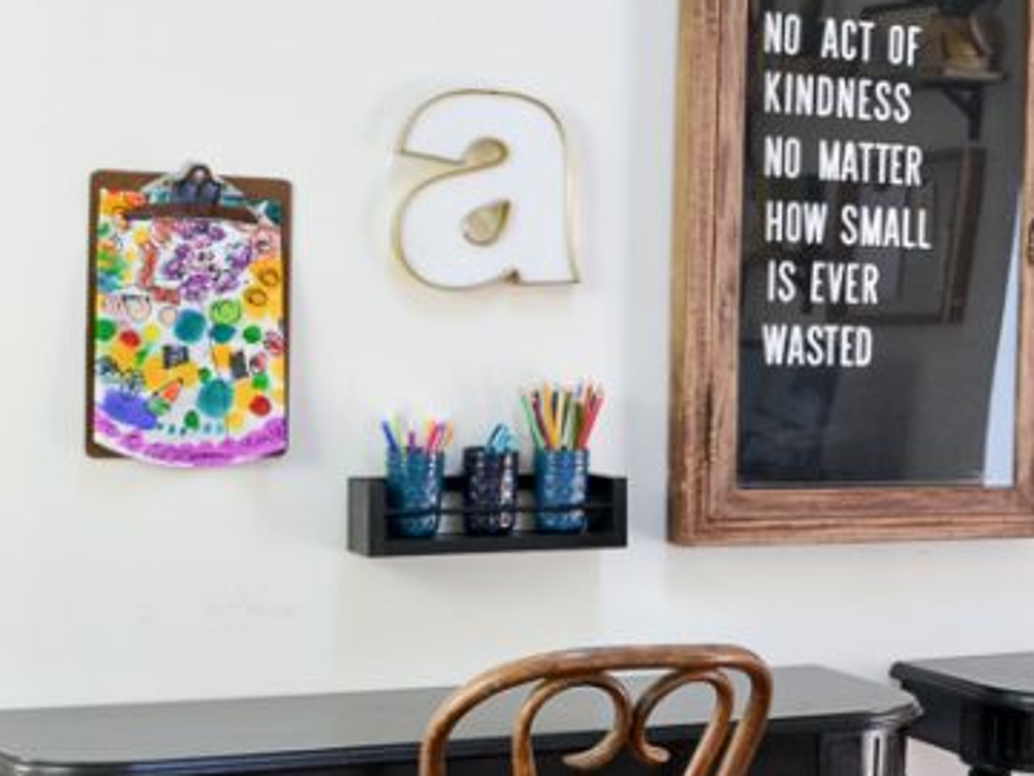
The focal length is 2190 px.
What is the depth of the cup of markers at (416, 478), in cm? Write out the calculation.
Endpoints: (418, 418), (409, 540)
Physical size ≈ 15.8 cm
Apparent size = √((418 − 409)² + (540 − 418)²) = 122 px
Distance from the camera = focal length × physical size / apparent size = 2190 × 15.8 / 122 = 283.6 cm
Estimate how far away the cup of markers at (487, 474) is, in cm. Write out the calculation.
Endpoints: (500, 424), (500, 538)
Physical size ≈ 15.0 cm
Apparent size = 538 − 424 = 114 px
Distance from the camera = focal length × physical size / apparent size = 2190 × 15.0 / 114 = 288.2 cm
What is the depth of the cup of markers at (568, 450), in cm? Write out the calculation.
Endpoints: (563, 386), (569, 535)
Physical size ≈ 20.1 cm
Apparent size = √((569 − 563)² + (535 − 386)²) = 149 px
Distance from the camera = focal length × physical size / apparent size = 2190 × 20.1 / 149 = 295.4 cm
